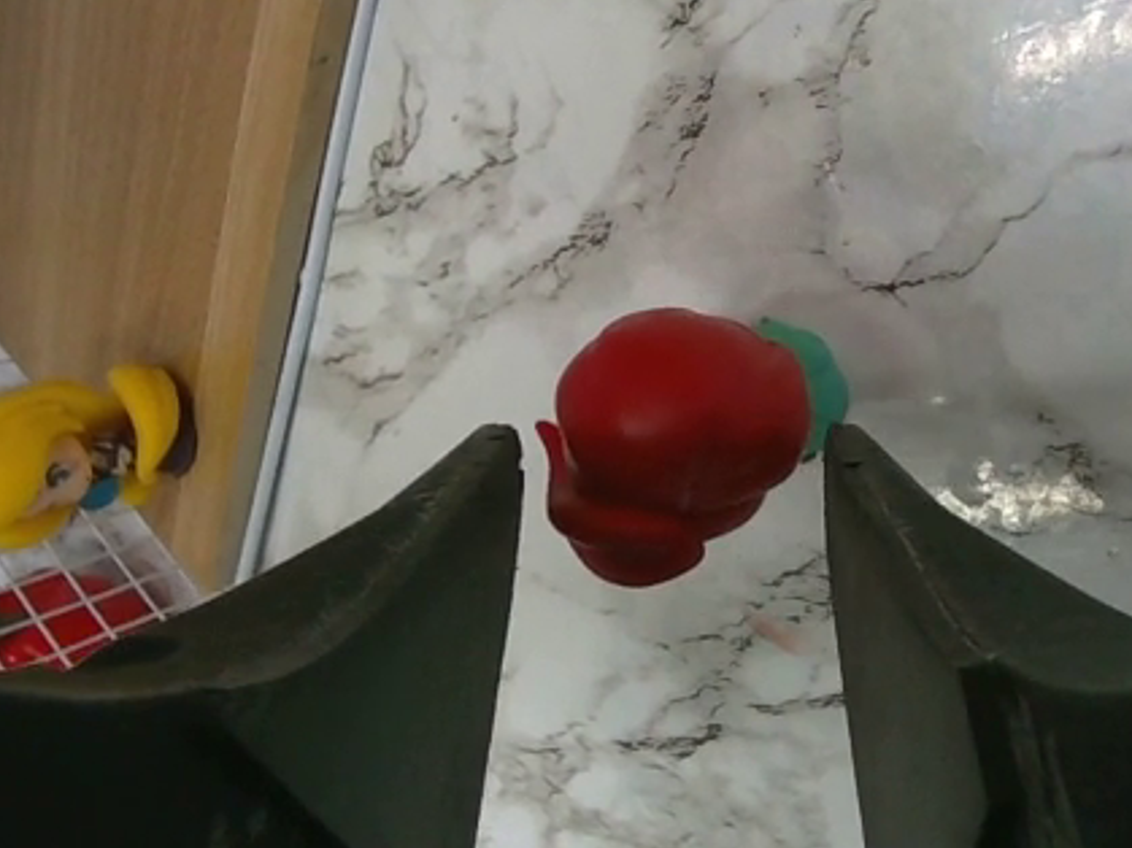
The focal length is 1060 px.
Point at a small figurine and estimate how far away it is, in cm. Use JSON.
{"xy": [39, 452], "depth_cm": 24.4}
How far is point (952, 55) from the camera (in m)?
0.154
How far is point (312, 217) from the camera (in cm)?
24.5
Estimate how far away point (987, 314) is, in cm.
15.8
